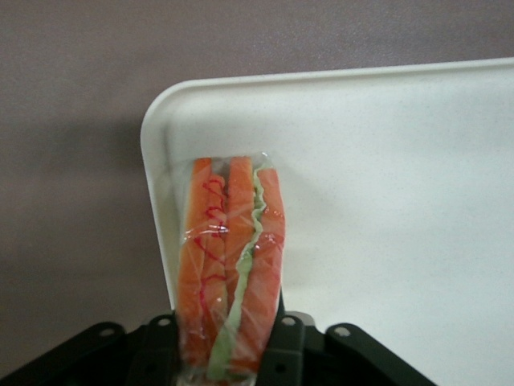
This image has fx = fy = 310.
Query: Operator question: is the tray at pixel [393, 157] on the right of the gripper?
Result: yes
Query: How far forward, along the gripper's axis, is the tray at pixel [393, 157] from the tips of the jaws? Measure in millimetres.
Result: 38 millimetres
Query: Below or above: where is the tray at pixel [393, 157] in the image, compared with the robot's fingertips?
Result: above
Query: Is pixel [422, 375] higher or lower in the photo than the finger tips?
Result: lower
